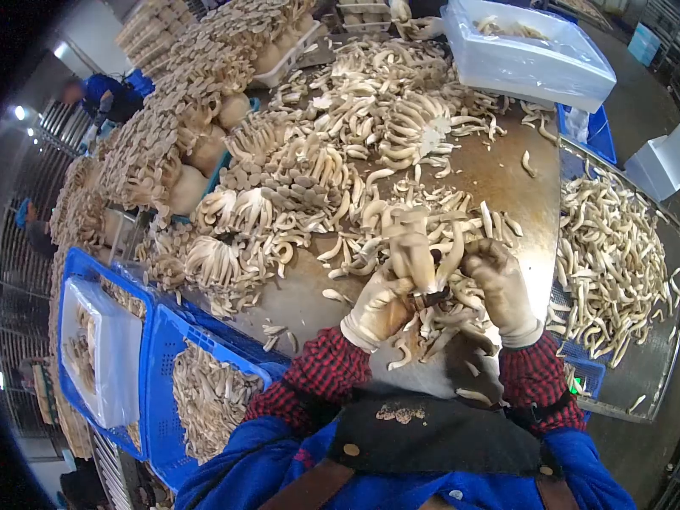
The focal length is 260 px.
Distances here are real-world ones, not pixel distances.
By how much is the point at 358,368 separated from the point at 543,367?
0.252 m

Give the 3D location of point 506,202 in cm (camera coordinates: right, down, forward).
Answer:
(36.3, -12.2, 48.7)

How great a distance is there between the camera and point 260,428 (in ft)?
0.795

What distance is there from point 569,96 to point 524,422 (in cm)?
71.5

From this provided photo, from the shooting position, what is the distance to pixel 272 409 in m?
0.307

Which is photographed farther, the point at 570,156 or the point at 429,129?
the point at 570,156

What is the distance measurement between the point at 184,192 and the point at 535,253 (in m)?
0.874

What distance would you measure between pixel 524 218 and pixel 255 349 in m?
0.691

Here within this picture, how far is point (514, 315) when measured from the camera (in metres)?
0.251

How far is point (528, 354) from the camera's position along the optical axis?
24.1cm

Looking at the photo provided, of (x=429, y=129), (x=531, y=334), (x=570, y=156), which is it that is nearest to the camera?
(x=531, y=334)

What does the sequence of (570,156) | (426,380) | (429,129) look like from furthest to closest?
(570,156)
(429,129)
(426,380)

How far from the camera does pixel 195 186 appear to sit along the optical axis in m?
0.633

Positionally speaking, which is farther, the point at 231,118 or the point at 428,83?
the point at 231,118

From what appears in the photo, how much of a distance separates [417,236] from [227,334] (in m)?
0.547

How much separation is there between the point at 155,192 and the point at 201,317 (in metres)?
0.351

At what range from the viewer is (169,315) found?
0.523 metres

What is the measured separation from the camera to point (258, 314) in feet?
1.959

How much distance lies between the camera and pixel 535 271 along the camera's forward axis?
431mm

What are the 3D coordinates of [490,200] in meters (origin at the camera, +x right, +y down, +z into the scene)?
(0.328, -0.124, 0.501)

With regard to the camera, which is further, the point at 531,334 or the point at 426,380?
the point at 426,380

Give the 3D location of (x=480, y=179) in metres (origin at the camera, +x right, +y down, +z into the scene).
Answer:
(0.314, -0.176, 0.517)

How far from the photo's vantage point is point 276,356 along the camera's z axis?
0.566m
